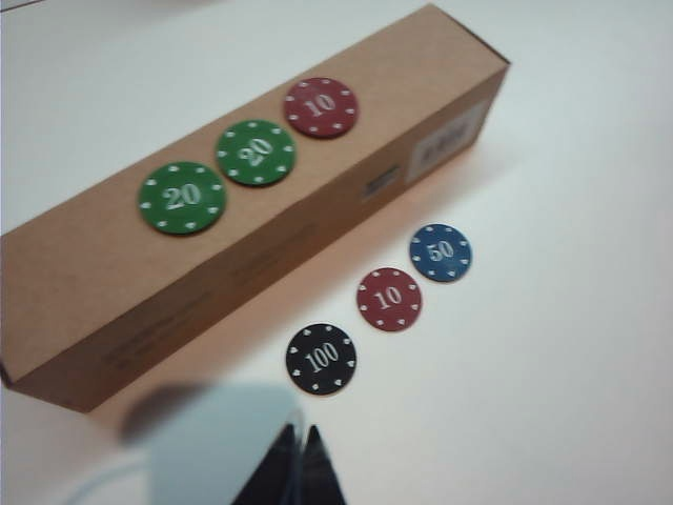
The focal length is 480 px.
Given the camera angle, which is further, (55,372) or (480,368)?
(480,368)

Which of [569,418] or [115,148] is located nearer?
[569,418]

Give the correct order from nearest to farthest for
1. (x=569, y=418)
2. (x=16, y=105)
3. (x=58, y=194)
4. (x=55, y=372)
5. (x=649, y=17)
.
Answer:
1. (x=55, y=372)
2. (x=569, y=418)
3. (x=58, y=194)
4. (x=16, y=105)
5. (x=649, y=17)

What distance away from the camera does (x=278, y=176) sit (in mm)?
227

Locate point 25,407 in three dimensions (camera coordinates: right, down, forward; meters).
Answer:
(-0.160, 0.077, 0.240)

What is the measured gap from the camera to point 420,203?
0.31 metres

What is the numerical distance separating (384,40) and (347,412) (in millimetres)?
207

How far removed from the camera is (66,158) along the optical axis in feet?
0.99

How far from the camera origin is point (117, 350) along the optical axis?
0.21m

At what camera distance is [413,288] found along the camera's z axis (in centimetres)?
28.0

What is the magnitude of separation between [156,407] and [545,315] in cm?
22.0

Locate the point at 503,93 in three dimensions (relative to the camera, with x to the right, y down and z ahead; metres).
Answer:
(0.116, -0.118, 0.352)

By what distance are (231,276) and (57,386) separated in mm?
86

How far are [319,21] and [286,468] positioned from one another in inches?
14.11

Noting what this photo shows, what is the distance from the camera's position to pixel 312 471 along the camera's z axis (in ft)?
0.27

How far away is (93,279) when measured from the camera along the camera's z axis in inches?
7.92

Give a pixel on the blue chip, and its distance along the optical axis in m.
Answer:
(441, 254), 0.291 m

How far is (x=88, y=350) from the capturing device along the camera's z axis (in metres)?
0.20

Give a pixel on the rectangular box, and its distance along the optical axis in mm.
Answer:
[106, 274], 203 mm
